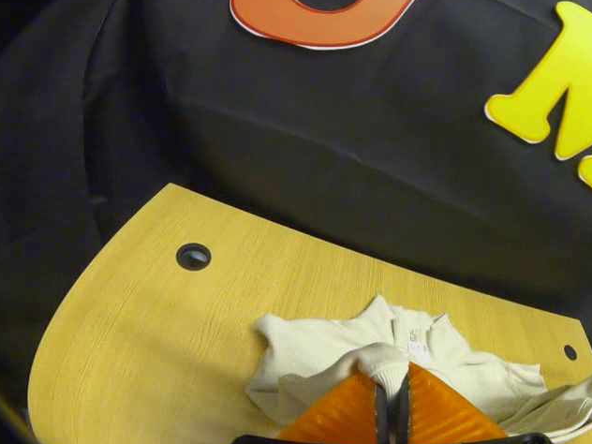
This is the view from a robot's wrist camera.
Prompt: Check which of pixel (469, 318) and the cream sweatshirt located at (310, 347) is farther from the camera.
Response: pixel (469, 318)

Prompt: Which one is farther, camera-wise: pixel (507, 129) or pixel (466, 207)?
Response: pixel (466, 207)

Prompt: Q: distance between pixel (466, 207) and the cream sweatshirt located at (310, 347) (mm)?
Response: 340 millimetres

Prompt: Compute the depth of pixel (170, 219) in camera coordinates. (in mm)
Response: 496 millimetres

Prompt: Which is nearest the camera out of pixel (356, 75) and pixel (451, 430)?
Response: pixel (451, 430)

